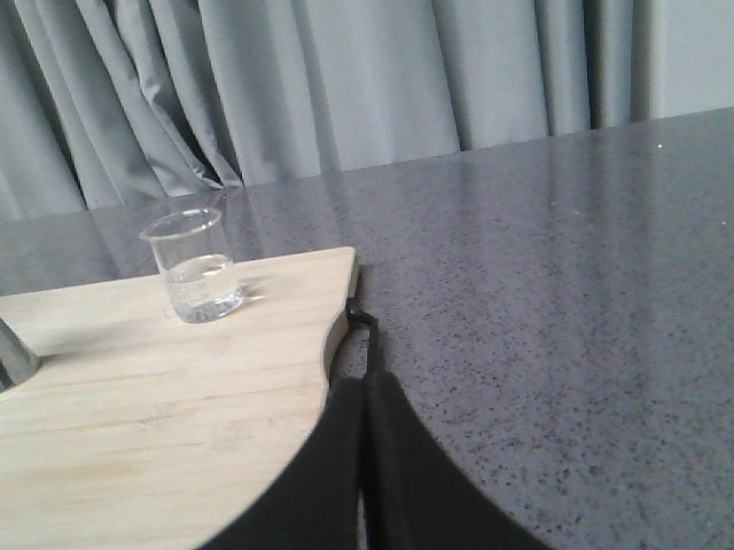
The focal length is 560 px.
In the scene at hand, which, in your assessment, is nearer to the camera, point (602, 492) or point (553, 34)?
point (602, 492)

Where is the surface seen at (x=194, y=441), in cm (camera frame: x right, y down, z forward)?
(-7.7, 7.8, 24.6)

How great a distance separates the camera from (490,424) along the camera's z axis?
250mm

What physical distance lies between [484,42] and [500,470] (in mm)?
574

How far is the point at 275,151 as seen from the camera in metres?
0.751

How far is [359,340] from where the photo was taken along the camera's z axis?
1.098 feet

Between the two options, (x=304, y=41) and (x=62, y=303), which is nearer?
(x=62, y=303)

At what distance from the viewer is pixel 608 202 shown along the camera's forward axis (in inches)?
18.30

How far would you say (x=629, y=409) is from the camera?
24.4 centimetres

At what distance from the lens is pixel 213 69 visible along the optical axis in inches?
27.34

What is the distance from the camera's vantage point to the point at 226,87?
69.9 centimetres

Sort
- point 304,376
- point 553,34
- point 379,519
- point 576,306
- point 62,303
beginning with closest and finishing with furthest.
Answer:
point 379,519 < point 304,376 < point 576,306 < point 62,303 < point 553,34

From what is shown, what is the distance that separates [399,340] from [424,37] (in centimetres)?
46.8

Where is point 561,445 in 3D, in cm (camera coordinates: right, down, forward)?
(7.8, 7.5, 23.1)

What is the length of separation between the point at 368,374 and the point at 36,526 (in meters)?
0.150

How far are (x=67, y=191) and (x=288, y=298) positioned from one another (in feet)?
1.878

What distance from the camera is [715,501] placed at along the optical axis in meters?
0.195
